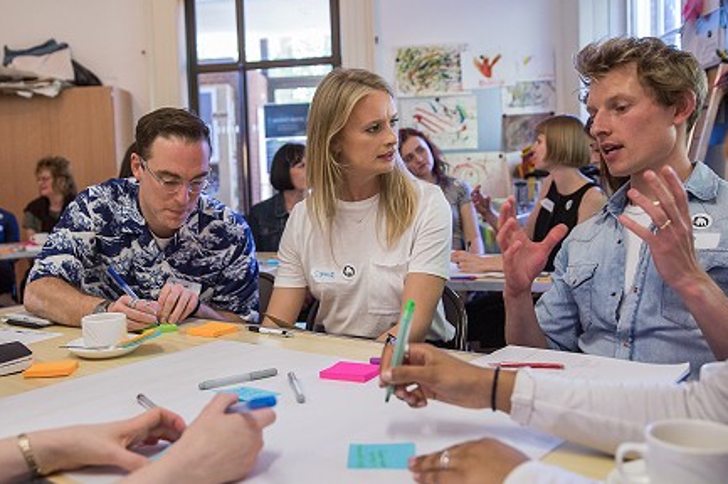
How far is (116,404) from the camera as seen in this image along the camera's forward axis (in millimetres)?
1253

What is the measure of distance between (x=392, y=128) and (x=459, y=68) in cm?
384

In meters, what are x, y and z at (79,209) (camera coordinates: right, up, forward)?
(-0.89, 0.10, 2.31)

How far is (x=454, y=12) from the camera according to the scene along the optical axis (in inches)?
234

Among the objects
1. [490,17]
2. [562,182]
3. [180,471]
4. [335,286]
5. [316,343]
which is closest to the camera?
[180,471]

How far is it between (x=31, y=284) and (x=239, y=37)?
4507 mm

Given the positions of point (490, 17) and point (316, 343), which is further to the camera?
point (490, 17)

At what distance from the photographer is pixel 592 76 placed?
74.9 inches

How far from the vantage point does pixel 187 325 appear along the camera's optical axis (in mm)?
1942

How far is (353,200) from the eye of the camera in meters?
2.32

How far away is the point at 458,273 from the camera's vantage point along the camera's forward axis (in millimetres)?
3470

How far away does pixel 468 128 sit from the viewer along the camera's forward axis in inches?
234

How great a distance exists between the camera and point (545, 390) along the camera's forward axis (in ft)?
3.54

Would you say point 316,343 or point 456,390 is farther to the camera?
point 316,343

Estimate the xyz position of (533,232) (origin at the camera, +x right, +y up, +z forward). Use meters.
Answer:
(0.95, 0.05, 4.36)

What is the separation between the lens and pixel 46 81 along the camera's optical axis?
5.76 metres

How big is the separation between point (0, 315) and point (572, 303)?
1586 millimetres

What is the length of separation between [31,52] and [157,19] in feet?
3.44

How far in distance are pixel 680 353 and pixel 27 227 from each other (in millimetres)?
5065

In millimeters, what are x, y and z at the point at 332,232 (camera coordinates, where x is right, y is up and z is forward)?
(-98, 27, 2275)

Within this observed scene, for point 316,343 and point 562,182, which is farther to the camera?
point 562,182

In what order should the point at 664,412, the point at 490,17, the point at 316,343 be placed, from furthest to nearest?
the point at 490,17, the point at 316,343, the point at 664,412

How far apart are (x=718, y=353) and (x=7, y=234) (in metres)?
5.19
